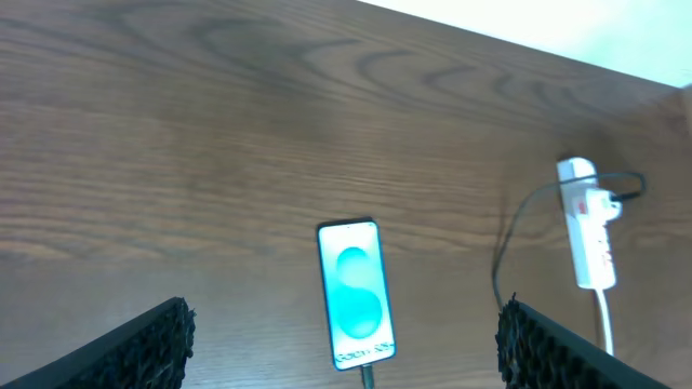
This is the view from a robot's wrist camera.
How big is the gap between the gripper tips and the phone at (349, 246)? [metres]
The straight-line distance between the gripper tips and the phone at (349, 246) is 0.312 m.
